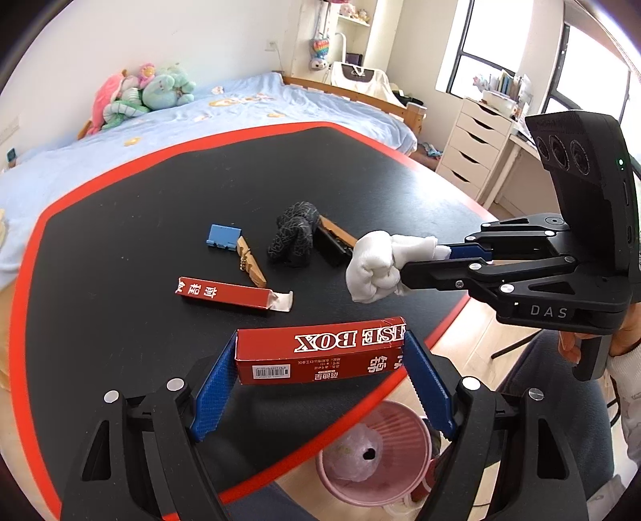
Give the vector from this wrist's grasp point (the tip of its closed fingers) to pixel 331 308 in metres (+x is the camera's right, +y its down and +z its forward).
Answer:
(0.006, -0.005, 0.066)

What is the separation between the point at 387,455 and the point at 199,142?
780mm

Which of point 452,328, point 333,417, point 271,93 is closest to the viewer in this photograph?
point 333,417

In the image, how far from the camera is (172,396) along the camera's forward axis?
0.063 m

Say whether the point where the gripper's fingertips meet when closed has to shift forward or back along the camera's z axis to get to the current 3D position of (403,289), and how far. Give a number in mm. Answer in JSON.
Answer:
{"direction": "forward", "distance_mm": 26}

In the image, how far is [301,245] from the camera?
8.01 inches

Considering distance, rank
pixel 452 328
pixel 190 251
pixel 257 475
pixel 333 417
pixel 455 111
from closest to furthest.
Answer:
pixel 257 475 → pixel 333 417 → pixel 190 251 → pixel 452 328 → pixel 455 111

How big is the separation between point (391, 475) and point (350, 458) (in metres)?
0.114

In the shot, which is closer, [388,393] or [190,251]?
[388,393]

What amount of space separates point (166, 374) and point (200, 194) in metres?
0.225

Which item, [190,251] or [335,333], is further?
[190,251]

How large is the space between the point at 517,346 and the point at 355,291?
2.616 feet

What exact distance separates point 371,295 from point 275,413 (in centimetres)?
9.7

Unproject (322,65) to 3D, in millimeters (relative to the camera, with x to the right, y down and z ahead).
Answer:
(-7, -1381, 1231)

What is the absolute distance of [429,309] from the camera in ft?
0.686

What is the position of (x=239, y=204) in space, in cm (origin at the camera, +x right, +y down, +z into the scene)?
(-9.8, -7.9, 26.9)

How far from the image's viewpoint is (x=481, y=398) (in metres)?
0.060

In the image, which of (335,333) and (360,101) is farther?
(360,101)

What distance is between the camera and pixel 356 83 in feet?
4.262

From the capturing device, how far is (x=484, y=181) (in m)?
1.193

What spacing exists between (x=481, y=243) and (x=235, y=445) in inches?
8.15

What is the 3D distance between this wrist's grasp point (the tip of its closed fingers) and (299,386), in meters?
0.049

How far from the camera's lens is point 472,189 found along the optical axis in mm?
1282

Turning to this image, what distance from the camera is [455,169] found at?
1314 millimetres

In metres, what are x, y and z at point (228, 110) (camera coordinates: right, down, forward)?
(-0.388, -0.659, 0.794)

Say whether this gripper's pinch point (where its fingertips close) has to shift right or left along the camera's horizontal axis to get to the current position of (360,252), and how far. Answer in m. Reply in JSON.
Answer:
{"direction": "right", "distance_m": 0.022}

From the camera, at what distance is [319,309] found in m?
0.194
